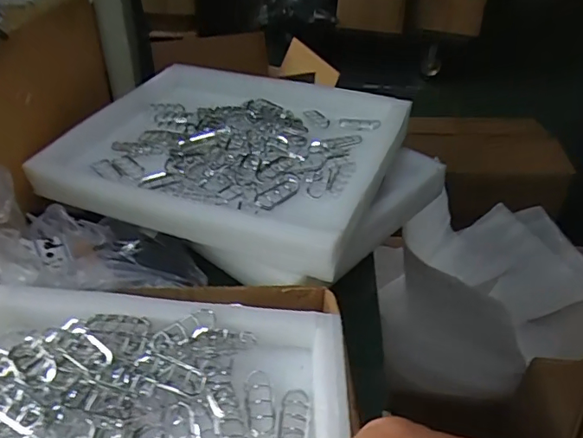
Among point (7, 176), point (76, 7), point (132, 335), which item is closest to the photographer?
point (132, 335)

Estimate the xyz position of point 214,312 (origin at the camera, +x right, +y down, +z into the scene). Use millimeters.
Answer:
(-61, 73, 397)

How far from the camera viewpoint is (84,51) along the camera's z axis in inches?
26.40

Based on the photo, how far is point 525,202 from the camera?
134.6cm

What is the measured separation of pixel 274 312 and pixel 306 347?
0.123ft

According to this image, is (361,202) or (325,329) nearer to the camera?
(325,329)

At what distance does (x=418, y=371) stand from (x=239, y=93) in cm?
51.6

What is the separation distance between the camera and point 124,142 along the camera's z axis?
1.968 feet

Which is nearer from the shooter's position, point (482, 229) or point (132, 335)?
point (132, 335)

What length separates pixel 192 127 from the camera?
0.613m

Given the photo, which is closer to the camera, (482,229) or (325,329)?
(325,329)

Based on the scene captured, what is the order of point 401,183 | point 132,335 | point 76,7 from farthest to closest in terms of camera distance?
point 76,7
point 401,183
point 132,335

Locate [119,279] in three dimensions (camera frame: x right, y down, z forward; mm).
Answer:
(-158, 55, 466)

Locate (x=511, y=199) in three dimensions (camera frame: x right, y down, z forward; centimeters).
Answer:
(58.3, -5.2, 133.8)

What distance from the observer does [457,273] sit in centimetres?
101.1

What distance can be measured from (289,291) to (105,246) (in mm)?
204

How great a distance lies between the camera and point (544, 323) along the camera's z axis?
0.958 metres

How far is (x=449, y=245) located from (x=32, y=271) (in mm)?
823

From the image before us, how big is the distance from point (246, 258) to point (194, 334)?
4.36 inches

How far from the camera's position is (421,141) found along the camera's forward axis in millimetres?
1428

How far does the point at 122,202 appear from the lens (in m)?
0.506

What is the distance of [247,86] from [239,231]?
28.3 cm

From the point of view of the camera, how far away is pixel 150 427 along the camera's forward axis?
0.337 m
